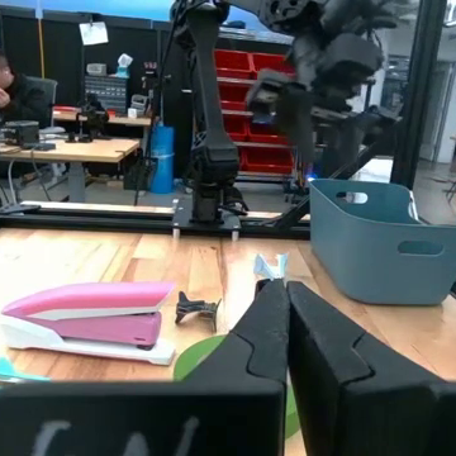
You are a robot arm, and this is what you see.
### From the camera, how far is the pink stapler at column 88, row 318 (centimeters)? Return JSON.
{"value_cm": 39.0}

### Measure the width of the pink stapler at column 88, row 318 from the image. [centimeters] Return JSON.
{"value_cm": 6.7}

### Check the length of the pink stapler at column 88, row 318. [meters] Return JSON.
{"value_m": 0.154}

